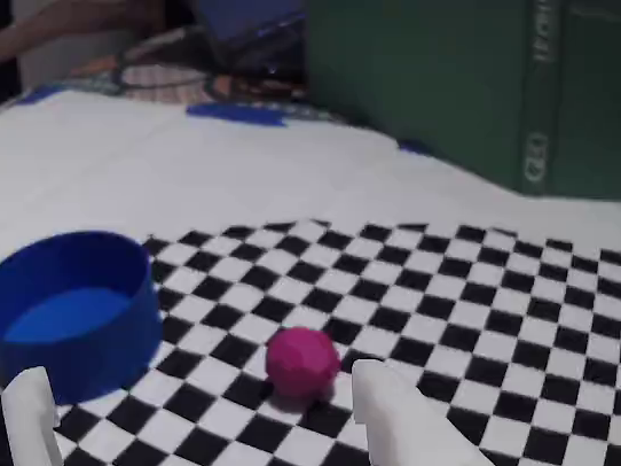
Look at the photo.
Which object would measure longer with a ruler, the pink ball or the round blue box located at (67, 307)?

The round blue box

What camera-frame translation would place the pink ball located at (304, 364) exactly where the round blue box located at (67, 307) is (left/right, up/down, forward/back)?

Left: 5.5 inches / up: 0.7 inches / forward: 3.2 inches

